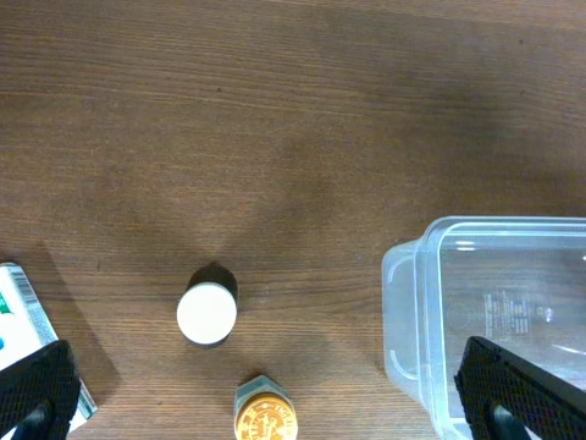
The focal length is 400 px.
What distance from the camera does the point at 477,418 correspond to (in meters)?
0.090

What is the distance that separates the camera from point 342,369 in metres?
0.314

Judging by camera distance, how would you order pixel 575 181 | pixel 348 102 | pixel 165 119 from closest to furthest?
pixel 165 119 → pixel 348 102 → pixel 575 181

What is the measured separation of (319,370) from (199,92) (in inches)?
9.78

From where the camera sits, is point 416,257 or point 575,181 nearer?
point 416,257

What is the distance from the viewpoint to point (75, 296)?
290 mm

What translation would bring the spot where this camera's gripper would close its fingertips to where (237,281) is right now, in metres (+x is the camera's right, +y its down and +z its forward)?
(-0.038, 0.015, 0.217)

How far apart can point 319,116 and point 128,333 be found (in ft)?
0.770

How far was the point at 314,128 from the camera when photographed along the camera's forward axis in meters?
0.344

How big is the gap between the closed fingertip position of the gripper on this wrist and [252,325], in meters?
0.220

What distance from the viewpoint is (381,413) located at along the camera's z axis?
31.4cm

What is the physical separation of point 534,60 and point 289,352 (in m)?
0.359

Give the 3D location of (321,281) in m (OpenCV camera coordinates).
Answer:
(0.023, 0.050, 0.323)

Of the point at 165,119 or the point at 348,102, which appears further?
the point at 348,102

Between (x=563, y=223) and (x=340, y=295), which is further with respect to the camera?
(x=340, y=295)

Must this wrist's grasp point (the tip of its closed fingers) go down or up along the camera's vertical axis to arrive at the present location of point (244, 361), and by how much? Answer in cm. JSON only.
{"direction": "down", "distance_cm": 7.4}

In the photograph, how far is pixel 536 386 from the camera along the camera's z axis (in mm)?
72

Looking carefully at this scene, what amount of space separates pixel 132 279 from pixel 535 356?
1.108 ft

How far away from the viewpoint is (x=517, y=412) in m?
0.077

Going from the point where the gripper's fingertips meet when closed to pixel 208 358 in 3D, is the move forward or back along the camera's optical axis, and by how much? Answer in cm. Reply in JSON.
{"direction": "forward", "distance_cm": 20.4}

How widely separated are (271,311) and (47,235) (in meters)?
0.183

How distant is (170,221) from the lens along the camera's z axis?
311 millimetres

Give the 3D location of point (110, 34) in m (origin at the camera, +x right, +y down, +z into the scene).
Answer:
(-0.156, -0.158, 0.329)

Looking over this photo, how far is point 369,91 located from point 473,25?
0.430 feet

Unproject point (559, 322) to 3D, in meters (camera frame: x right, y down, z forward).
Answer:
(0.229, 0.088, 0.351)

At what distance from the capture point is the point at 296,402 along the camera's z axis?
0.999ft

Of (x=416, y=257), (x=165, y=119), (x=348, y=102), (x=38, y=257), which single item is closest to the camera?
(x=416, y=257)
